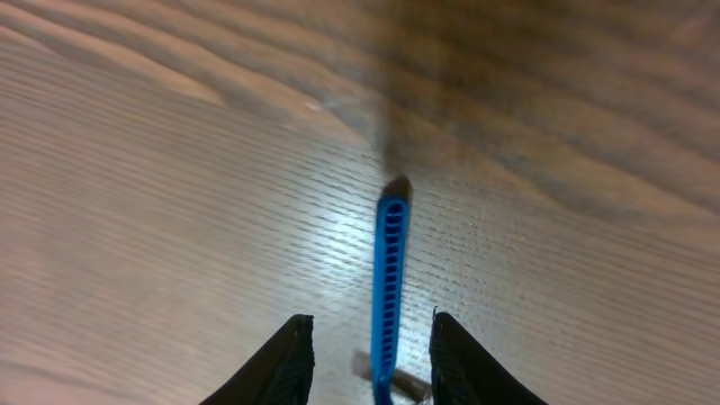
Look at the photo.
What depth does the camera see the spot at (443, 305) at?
0.159m
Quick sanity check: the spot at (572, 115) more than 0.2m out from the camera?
No
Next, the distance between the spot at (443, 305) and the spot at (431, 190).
0.052m
